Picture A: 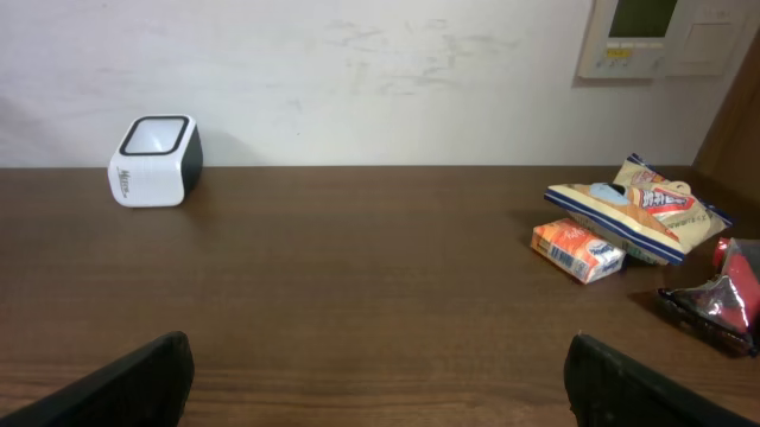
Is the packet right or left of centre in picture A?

right

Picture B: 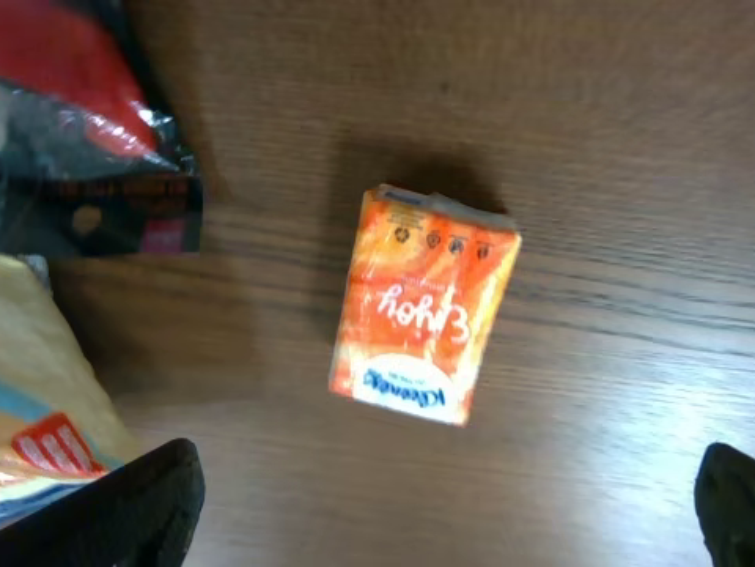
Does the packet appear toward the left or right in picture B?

left

